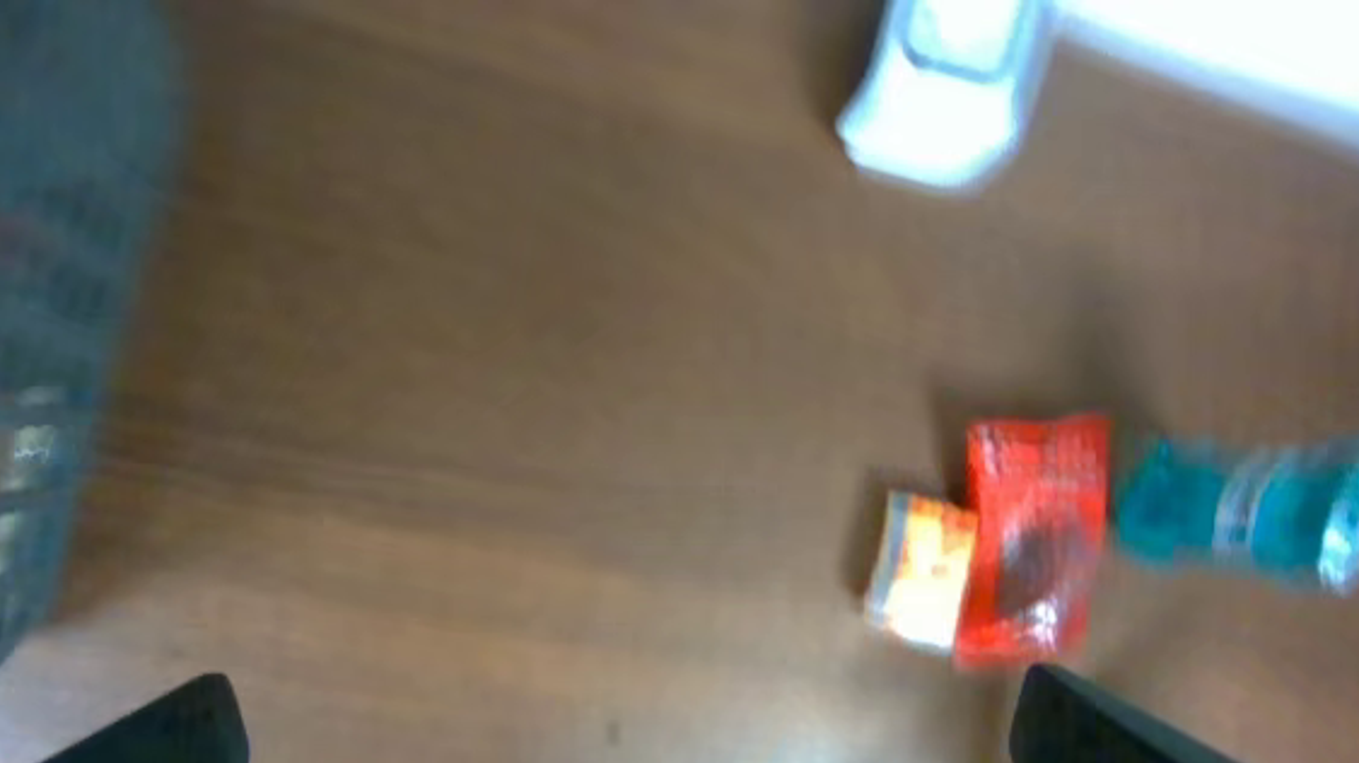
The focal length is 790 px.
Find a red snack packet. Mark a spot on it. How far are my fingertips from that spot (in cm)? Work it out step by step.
Where the fingertips would meet: at (628, 714), depth ≈ 9.5 cm
Red snack packet: at (1036, 459), depth ≈ 49.2 cm
Forward = object depth − fingertip depth = 49.2 − 9.5 = 39.7 cm
Right of the fingertips ≈ 25.4 cm
Down from the fingertips ≈ -2.0 cm
Straight-line distance = √(forward² + right² + down²) = √(39.7² + 25.4² + (-2.0)²) = 47.2 cm
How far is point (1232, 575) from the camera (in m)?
0.559
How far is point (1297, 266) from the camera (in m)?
0.586
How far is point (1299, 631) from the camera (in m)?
0.569
